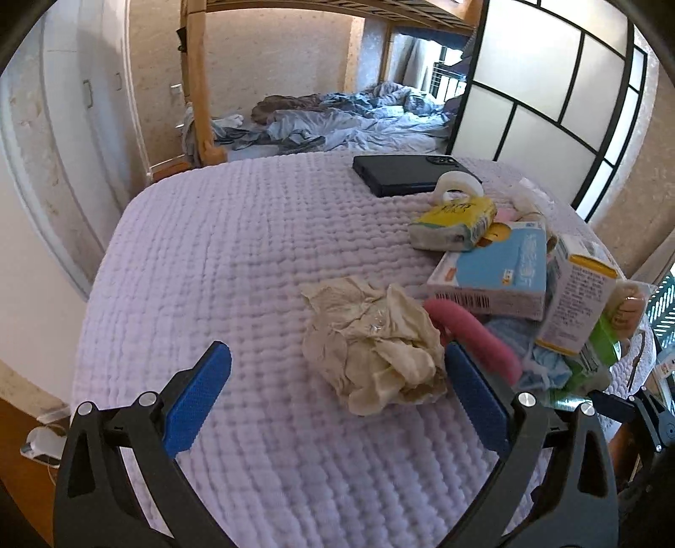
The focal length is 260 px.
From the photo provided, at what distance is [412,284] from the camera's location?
18.0cm

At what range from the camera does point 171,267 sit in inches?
6.86

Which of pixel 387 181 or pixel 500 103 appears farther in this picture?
pixel 500 103

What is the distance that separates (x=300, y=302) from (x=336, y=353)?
6.0 centimetres

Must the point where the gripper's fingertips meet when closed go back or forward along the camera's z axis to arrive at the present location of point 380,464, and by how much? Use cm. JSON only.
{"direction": "back", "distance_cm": 2.5}

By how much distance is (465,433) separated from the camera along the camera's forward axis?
0.115 metres

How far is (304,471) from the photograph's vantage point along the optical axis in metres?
0.101

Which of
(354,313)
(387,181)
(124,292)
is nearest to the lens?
(354,313)

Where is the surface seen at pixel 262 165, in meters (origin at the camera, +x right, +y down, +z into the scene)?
(-0.086, -0.131, 0.281)

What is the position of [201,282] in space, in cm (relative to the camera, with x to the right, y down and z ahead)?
(-9.5, 0.5, 16.8)

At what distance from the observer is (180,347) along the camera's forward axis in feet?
0.446

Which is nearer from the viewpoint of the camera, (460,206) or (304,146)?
(460,206)

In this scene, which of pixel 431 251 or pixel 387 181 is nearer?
pixel 431 251

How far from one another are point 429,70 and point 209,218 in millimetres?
3333

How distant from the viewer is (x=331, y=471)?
0.335ft

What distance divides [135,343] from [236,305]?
0.079 meters

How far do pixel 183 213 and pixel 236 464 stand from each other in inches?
8.60

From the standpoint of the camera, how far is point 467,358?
0.089m

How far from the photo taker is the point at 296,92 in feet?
7.255

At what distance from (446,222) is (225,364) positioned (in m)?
0.169

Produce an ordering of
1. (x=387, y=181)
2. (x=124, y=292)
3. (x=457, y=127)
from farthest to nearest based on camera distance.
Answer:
(x=457, y=127)
(x=387, y=181)
(x=124, y=292)

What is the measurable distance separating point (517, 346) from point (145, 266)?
275 millimetres

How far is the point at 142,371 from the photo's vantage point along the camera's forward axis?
12.1 centimetres

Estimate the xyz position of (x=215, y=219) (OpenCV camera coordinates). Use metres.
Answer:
(-0.107, -0.050, 0.212)

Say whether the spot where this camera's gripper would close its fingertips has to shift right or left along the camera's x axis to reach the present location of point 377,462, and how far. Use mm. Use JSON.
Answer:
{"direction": "right", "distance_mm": 22}

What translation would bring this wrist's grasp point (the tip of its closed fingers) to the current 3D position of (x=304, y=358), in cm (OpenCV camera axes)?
(-1.7, 1.2, 1.0)

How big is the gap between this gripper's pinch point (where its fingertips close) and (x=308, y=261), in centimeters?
7.5
